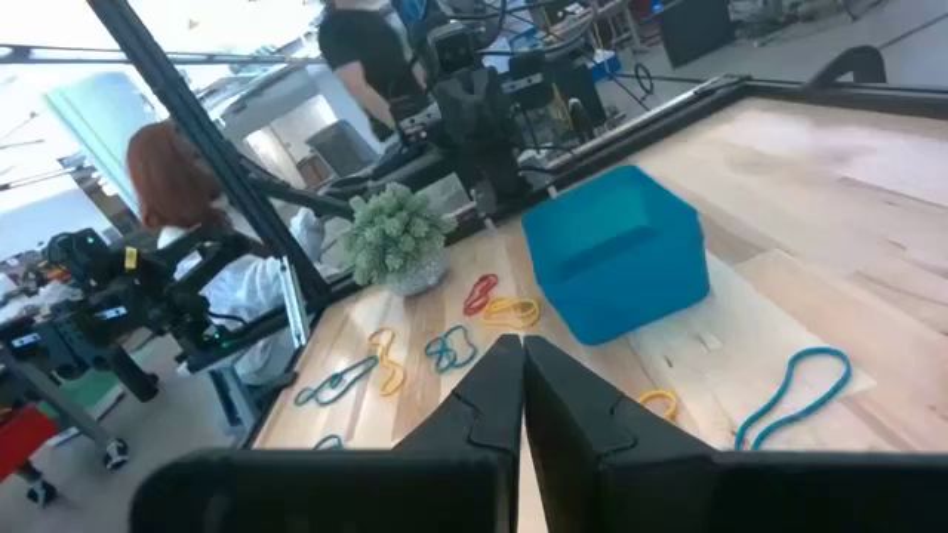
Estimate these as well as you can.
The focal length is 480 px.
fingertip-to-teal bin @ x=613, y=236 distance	40.1 cm.
